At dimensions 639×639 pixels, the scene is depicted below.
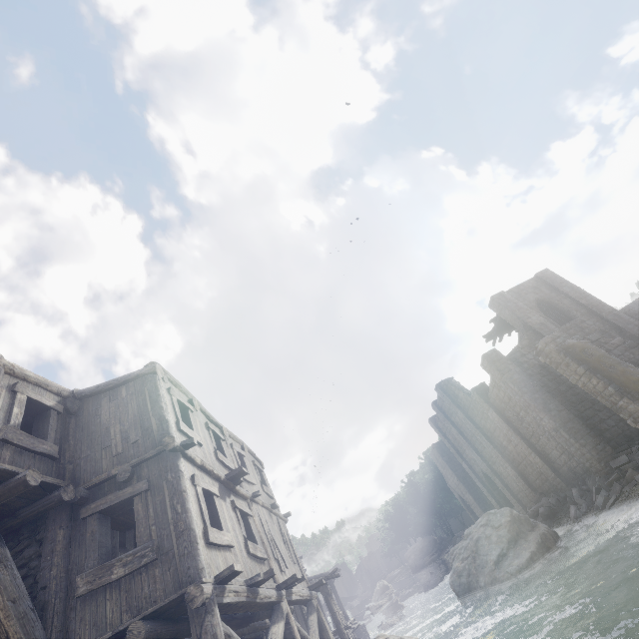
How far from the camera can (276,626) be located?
24.3 ft

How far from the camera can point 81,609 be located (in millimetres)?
5379

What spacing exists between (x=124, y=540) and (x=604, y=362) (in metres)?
23.1

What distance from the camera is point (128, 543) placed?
806cm

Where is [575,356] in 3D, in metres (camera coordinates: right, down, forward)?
(13.75, 2.01, 17.16)

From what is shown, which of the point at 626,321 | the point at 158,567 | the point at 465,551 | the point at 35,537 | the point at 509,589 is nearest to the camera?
the point at 158,567

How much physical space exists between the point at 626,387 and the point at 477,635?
13804 mm

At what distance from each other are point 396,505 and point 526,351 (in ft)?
214

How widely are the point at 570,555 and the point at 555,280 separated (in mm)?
19924

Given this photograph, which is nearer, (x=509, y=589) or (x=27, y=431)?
(x=27, y=431)

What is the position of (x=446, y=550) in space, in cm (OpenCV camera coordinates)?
(2035, 3694, 5106)

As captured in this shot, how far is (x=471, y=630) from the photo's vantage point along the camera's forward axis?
1641cm

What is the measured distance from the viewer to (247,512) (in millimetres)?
9484

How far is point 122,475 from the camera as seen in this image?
6727 mm

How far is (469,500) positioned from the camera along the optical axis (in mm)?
40594

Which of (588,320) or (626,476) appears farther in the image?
(588,320)

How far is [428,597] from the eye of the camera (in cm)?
3419

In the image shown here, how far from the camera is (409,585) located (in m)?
56.4

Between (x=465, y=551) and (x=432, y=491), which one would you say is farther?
(x=432, y=491)

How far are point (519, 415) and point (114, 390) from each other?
2557cm

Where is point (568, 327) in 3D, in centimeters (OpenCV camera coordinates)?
(1868, 64, 2395)

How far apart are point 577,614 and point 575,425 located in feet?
38.2

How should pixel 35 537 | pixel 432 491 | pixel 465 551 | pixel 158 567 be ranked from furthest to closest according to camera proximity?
pixel 432 491
pixel 465 551
pixel 35 537
pixel 158 567
